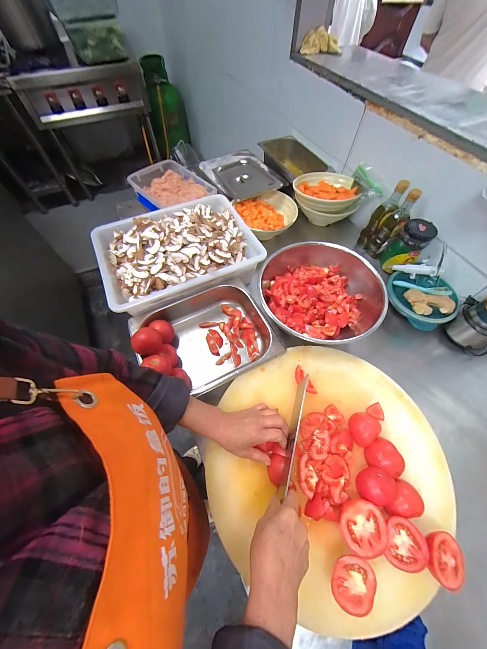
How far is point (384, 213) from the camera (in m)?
0.72
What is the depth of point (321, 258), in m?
0.56
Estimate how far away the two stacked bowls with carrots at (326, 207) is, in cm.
85.1
